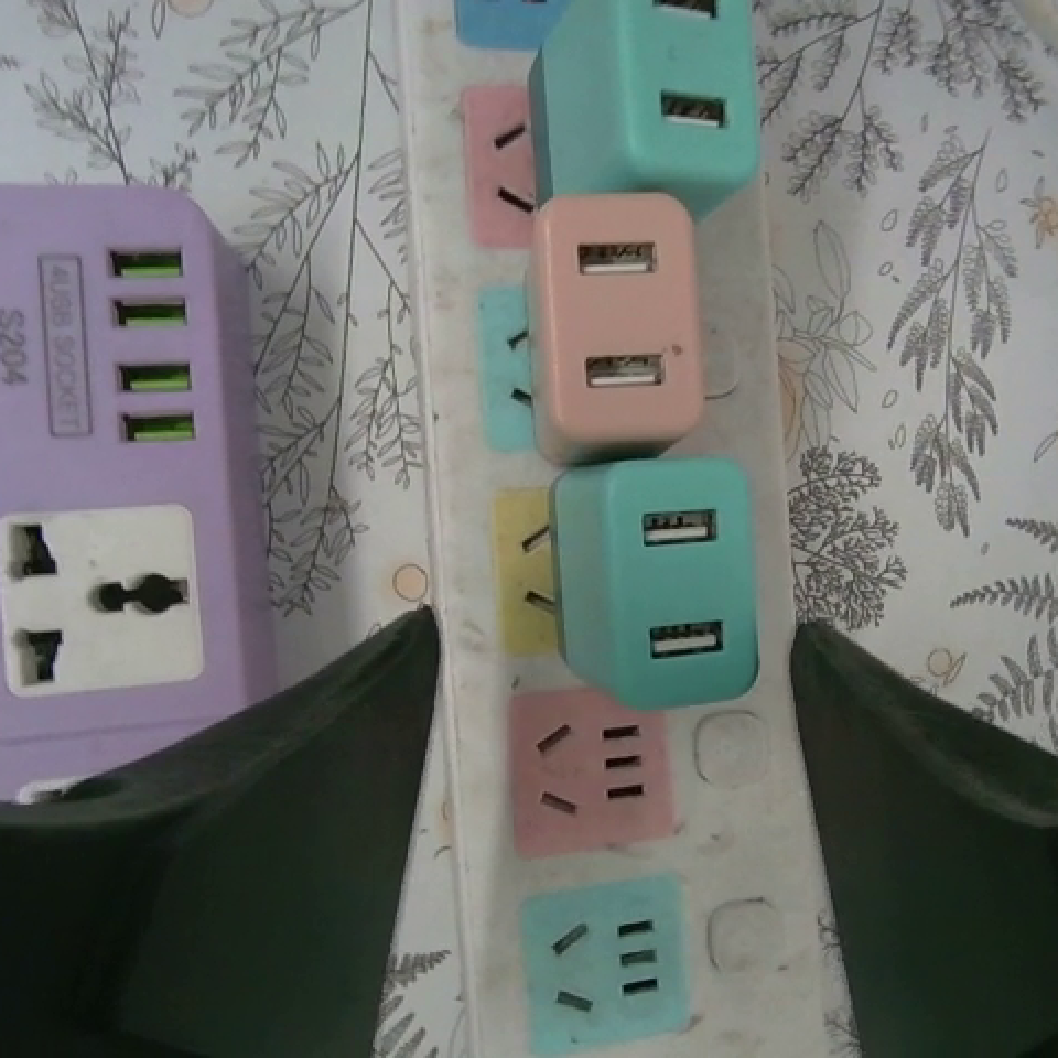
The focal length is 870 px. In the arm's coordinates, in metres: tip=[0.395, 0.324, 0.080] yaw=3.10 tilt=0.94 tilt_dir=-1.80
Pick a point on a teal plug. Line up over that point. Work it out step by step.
Teal plug: pixel (655, 585)
Going straight down, the gripper lands at: (613, 636)
Offset right in the image ≈ 0.004 m
Offset up in the image ≈ 0.009 m
Image right, in the arm's axes = (cos(yaw), sin(yaw)) = (cos(3.10), sin(3.10)) = (-0.999, 0.042)
Image up, in the arm's axes = (-sin(yaw), cos(yaw)) = (-0.042, -0.999)
Move = offset right * image right + offset up * image up = 0.004 * (-0.999, 0.042) + 0.009 * (-0.042, -0.999) = (-0.004, -0.009) m
Goal = tip + move = (0.395, 0.324) + (-0.004, -0.009) = (0.391, 0.315) m
Distance to move = sqrt((-0.004)^2 + (-0.009)^2) = 0.010 m
Lined up before moving (within 0.02 m)? 0.010 < 0.02, so yes
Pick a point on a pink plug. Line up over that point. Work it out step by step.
Pink plug: pixel (613, 325)
Going straight down, the gripper lands at: (613, 636)
Offset right in the image ≈ -0.004 m
Offset up in the image ≈ 0.050 m
Image right, in the arm's axes = (cos(yaw), sin(yaw)) = (cos(3.10), sin(3.10)) = (-0.999, 0.042)
Image up, in the arm's axes = (-sin(yaw), cos(yaw)) = (-0.042, -0.999)
Move = offset right * image right + offset up * image up = -0.004 * (-0.999, 0.042) + 0.050 * (-0.042, -0.999) = (0.002, -0.050) m
Goal = tip + move = (0.395, 0.324) + (0.002, -0.050) = (0.397, 0.274) m
Distance to move = sqrt(0.002^2 + (-0.050)^2) = 0.050 m
Lined up before moving (within 0.02 m)? 0.050 >= 0.02, so no
